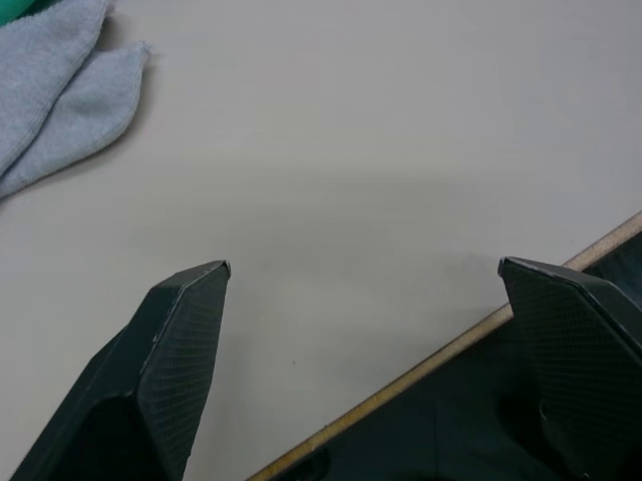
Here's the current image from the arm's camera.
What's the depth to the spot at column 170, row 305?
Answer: From where the picture was taken, the spot at column 170, row 305 is about 2.7in away.
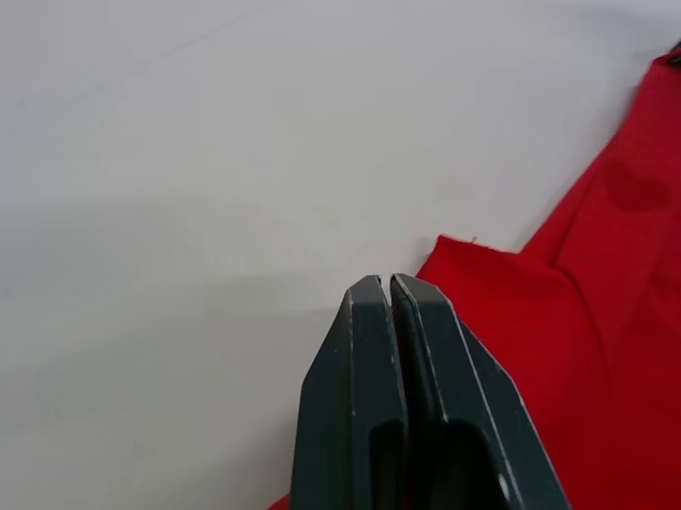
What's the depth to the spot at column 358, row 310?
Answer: From where the picture was taken, the spot at column 358, row 310 is about 2.8in away.
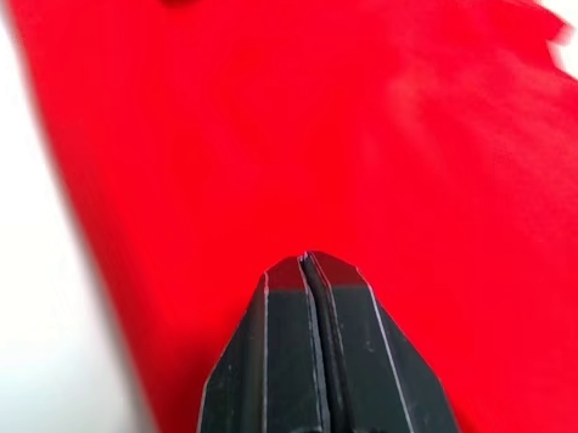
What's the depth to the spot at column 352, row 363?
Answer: From where the picture was taken, the spot at column 352, row 363 is about 2.4in away.
